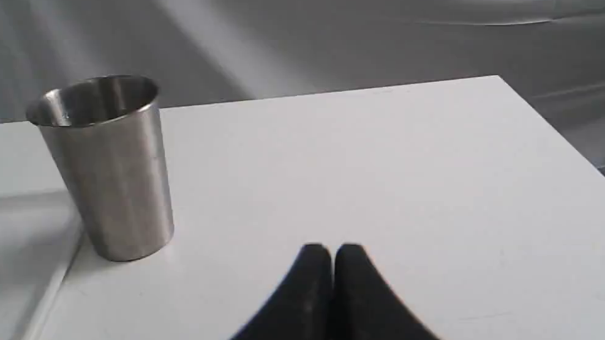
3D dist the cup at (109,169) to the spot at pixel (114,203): 0.030 metres
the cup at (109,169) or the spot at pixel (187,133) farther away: the spot at pixel (187,133)
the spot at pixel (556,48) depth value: 1.237 metres
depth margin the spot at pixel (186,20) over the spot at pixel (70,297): 0.729 metres
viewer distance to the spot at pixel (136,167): 0.393 metres
